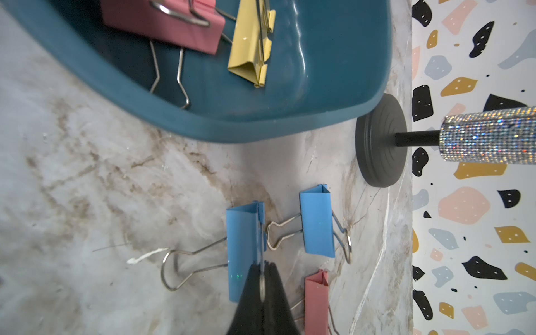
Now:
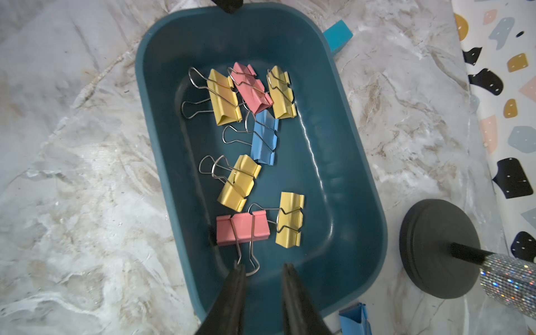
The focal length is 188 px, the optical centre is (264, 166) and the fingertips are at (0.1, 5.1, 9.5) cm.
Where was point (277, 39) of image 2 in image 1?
out of view
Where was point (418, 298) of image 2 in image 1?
[362, 187]
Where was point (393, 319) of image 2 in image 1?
[343, 205]
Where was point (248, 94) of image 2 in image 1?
out of view
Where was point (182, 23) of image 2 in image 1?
out of view
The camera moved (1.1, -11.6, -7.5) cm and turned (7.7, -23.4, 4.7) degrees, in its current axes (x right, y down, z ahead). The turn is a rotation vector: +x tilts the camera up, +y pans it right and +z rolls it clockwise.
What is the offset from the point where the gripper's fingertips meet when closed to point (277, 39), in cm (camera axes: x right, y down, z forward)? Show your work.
In image 1: out of view, so can't triangulate
Estimated depth ≈ 19.9 cm
Right of the camera ≈ 1.4 cm
Down from the camera ≈ -12.5 cm
Offset = (right, down, depth) − fingertips = (1.4, -12.5, 19.9) − (0.1, 5.1, 9.5) = (1.3, -17.6, 10.4) cm
Between the fingers? no
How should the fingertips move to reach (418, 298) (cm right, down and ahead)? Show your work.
In image 1: (362, 187)
Lens distortion: small
With the camera's turn undone = (362, 187) rotated by (-7.7, 23.4, -4.7) degrees = (505, 212)
Parallax in x = 505 − 418 = 87 px
Pixels from centre = 505 − 264 = 241 px
Depth = (focal length × move right − pixels from centre × move ahead) / parallax = (188 × 1.1 − 241 × (-7.5)) / 87 = (206.8 − (-1807.5)) / 87 = 2014.3 / 87 = 23.2 cm
Right of the camera ≈ 19.1 cm
Down from the camera ≈ 15.2 cm
Offset = (right, down, depth) − fingertips = (19.1, 15.2, 23.2) − (0.1, 5.1, 9.5) = (19.0, 10.1, 13.7) cm
Between the fingers? no
